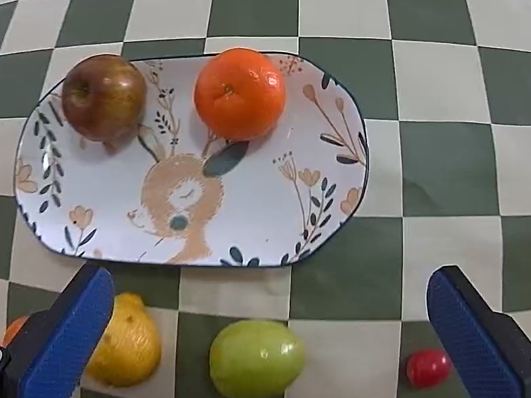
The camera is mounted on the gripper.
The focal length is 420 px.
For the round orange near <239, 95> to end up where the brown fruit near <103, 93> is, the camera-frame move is 9.2 centimetres left, 0.4 centimetres up and 0.1 centimetres forward.
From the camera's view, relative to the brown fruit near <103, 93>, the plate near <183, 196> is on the right.
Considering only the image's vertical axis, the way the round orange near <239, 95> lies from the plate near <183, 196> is up.
